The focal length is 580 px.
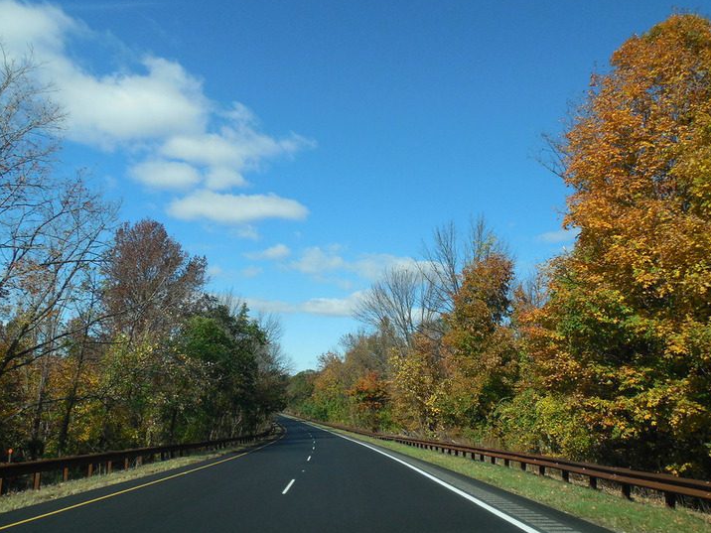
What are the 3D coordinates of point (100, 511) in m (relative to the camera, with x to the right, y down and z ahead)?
(-4.73, 4.55, 10.69)

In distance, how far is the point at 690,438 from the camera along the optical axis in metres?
17.2

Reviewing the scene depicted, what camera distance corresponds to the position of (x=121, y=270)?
41770 millimetres

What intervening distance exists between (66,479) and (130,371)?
340 inches

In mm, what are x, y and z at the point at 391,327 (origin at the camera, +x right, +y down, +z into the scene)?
(3707, 6230, 59547)

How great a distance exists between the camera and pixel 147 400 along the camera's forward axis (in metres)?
29.9

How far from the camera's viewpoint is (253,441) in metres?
53.3

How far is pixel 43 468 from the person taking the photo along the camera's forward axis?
16.8m

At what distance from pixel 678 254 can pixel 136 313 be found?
26617 mm

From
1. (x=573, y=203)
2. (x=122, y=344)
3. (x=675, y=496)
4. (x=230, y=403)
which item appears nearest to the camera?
(x=675, y=496)

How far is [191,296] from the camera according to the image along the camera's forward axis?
4781cm

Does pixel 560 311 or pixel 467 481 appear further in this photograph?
pixel 560 311

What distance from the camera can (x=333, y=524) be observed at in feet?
30.0

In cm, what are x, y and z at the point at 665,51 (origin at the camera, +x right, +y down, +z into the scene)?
(990, -687, 1871)

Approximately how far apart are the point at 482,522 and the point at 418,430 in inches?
1720

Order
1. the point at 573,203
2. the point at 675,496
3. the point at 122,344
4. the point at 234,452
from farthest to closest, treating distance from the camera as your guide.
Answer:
the point at 234,452 → the point at 122,344 → the point at 573,203 → the point at 675,496

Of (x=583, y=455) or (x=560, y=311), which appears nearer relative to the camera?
(x=560, y=311)

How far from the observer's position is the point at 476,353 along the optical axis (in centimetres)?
3944

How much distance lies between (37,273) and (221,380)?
25.7 metres

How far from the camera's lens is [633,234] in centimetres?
1604

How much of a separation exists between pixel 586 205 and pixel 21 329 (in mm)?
21256

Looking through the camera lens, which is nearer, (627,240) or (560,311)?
(627,240)

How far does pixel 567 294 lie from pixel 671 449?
6339 mm
